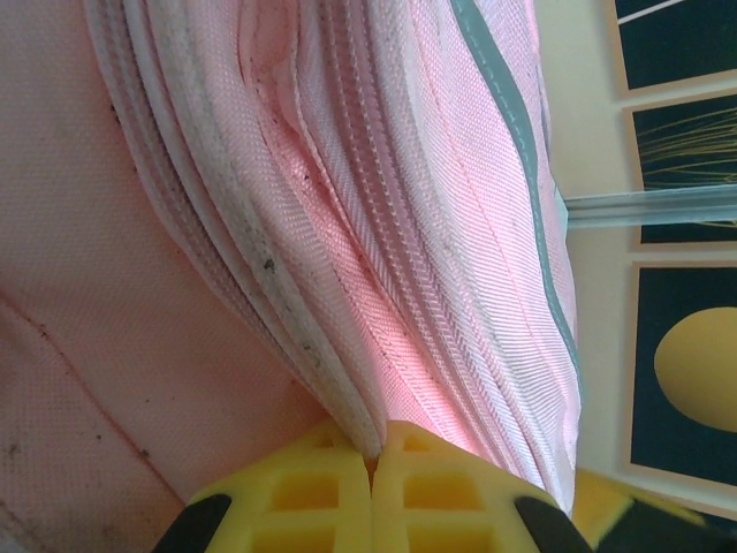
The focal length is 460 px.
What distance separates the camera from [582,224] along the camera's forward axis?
2.675 ft

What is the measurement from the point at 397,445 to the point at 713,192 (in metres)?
0.837

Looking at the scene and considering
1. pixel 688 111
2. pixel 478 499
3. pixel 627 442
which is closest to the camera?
pixel 478 499

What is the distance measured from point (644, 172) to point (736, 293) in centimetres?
22.3

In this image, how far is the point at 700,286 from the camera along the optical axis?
695mm

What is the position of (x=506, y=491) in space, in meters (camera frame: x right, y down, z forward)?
(0.020, 0.030, 0.065)

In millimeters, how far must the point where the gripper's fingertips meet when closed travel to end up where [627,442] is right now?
726

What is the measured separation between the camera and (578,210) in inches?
31.85

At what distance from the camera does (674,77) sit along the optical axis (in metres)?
0.523

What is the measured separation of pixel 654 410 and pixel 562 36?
1.763ft

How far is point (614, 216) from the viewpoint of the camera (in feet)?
2.567

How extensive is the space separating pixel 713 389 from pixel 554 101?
0.466m

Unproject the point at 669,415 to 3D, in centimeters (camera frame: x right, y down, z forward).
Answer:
(44.3, 19.9, 65.9)

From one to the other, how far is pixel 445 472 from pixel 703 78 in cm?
63.8

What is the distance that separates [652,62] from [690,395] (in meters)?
0.462

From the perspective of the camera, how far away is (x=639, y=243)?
0.761m

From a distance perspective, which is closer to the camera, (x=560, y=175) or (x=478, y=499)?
(x=478, y=499)

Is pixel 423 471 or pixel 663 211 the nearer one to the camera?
pixel 423 471

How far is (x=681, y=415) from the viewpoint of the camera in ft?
2.138

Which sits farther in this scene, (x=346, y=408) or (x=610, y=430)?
(x=610, y=430)

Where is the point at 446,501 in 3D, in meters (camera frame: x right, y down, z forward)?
(0.013, 0.035, 0.071)

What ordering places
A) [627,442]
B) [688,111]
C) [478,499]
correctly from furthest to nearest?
[627,442]
[688,111]
[478,499]

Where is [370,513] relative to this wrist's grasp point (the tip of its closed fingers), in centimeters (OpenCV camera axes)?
(-0.1, -0.3, -3.4)

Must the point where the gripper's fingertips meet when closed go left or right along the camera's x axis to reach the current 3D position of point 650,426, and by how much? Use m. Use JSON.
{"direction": "right", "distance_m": 0.417}

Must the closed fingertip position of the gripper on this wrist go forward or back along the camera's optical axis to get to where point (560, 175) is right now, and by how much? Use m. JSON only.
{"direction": "forward", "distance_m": 0.648}

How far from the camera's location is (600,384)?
0.716m

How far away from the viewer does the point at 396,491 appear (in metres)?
0.064
